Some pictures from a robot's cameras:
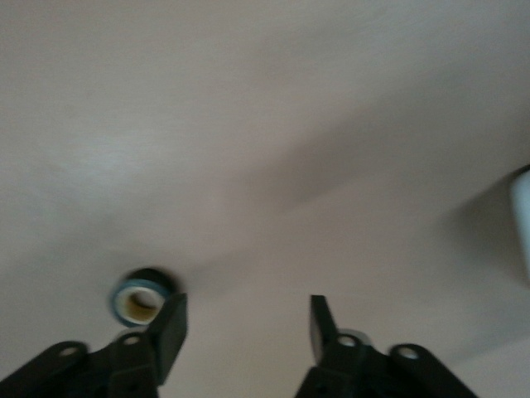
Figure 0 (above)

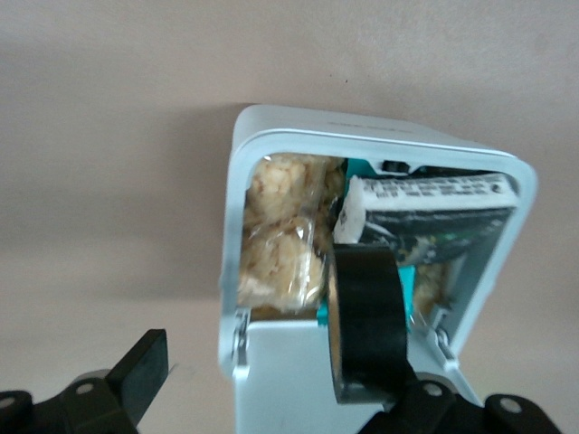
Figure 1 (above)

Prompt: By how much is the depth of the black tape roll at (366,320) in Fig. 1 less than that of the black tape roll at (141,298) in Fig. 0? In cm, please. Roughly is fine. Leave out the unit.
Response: 18

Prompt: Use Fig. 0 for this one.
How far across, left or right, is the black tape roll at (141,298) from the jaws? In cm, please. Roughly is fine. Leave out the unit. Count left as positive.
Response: 10

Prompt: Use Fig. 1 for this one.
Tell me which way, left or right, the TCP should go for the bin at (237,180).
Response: left

